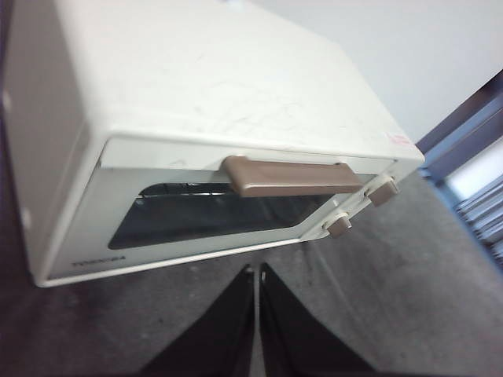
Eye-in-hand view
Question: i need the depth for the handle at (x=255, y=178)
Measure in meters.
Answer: 0.228

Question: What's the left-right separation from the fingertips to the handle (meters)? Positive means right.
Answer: -0.001

